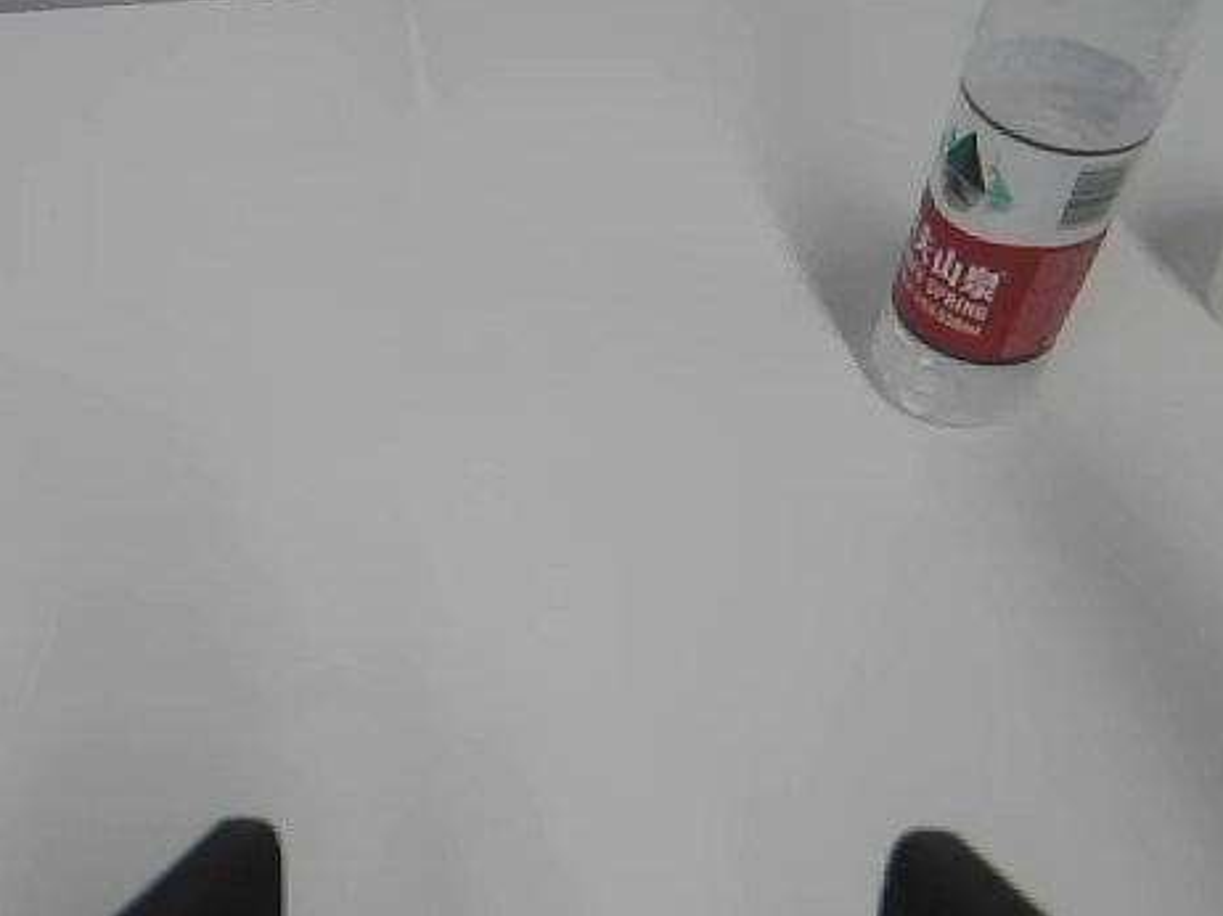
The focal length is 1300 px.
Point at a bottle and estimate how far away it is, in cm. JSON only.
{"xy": [1012, 226], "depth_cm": 40.7}
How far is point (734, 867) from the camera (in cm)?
35.8
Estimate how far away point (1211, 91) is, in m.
0.633
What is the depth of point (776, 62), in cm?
63.1
